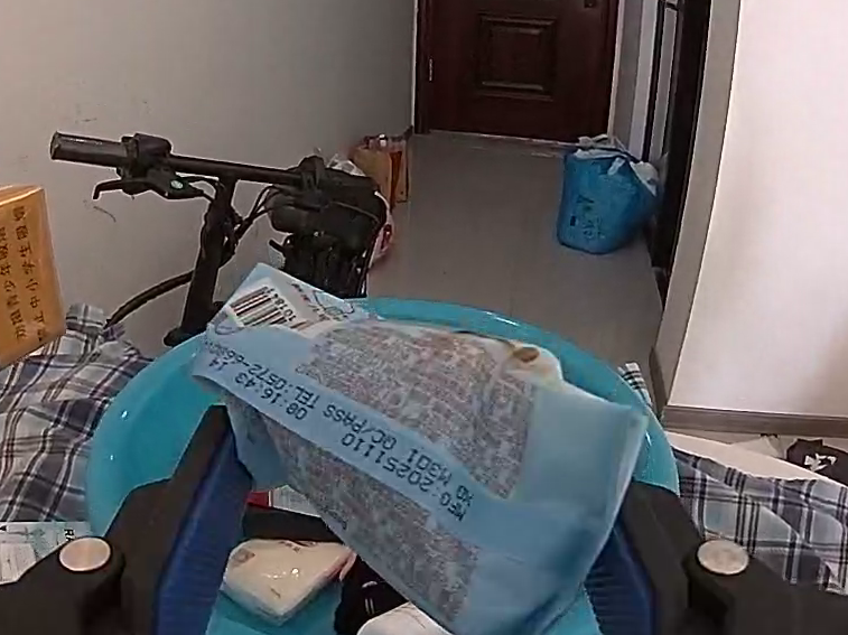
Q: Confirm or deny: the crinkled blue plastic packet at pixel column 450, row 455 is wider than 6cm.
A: No.
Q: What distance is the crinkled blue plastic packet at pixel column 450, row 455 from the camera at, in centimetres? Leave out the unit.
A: 8.9
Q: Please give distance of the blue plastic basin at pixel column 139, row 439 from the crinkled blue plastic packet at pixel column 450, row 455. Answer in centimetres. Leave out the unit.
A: 36.5
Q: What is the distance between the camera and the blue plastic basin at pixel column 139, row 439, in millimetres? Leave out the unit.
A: 400
